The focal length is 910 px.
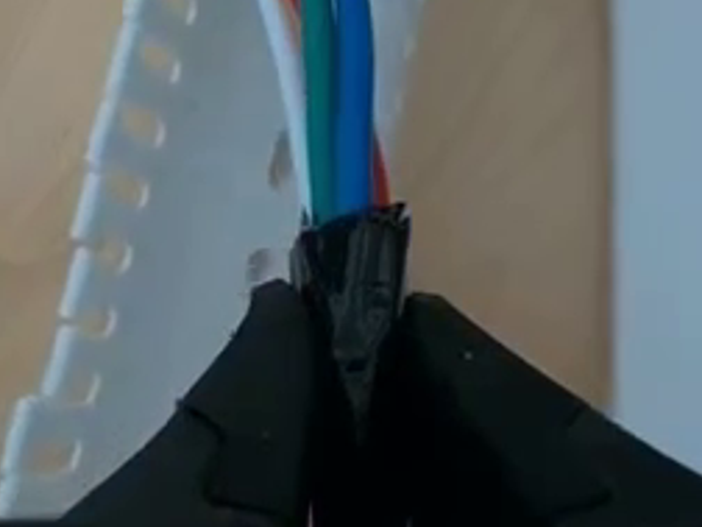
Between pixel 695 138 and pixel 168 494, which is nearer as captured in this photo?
pixel 168 494

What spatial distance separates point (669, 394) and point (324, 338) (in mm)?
111

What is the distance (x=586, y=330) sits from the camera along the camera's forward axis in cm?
19.0

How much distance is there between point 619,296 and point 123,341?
103 millimetres

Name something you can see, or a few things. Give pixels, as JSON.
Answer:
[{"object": "thin coloured cables", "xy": [321, 1]}]

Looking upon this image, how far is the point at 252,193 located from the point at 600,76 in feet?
0.266

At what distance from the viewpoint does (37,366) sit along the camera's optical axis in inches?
8.11

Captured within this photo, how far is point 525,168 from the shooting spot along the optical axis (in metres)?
0.195

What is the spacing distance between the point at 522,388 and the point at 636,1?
0.449ft

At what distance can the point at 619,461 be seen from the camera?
70 millimetres

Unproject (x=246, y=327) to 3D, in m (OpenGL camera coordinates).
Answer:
(-0.011, -0.007, -0.097)

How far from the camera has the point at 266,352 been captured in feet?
0.286

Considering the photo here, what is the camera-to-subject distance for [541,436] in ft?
0.239

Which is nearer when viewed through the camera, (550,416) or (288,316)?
(550,416)

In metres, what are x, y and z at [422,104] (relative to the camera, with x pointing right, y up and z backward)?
(0.015, 0.035, -0.200)

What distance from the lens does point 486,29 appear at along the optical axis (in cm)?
20.0

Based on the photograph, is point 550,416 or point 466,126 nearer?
point 550,416

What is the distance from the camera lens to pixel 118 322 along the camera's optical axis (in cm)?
19.2
